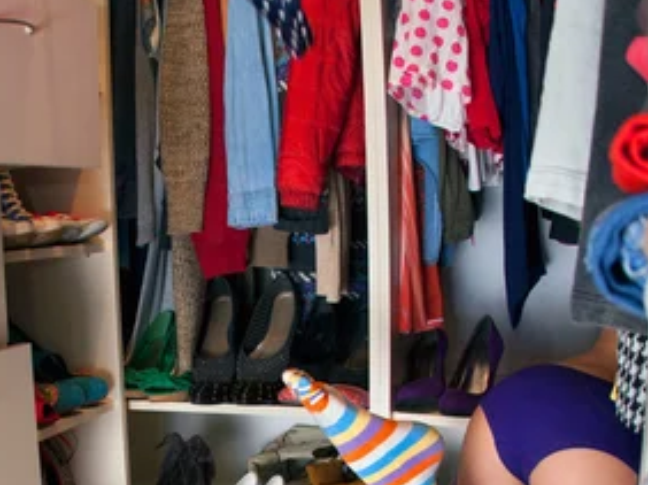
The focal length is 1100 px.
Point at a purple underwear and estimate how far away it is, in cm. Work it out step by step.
Position in the image: (554, 419)
Opposite edges: (481, 407), (639, 435)
Size in pixels = √((639 - 481)² + (435 - 407)²) = 160 px
Actual size ≈ 25.2 cm
Depth = focal length × actual size / size in pixels = 1100 × 25.2 / 160 = 173.2 cm
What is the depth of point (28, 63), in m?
1.920
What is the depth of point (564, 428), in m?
1.682
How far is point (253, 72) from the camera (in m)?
2.201
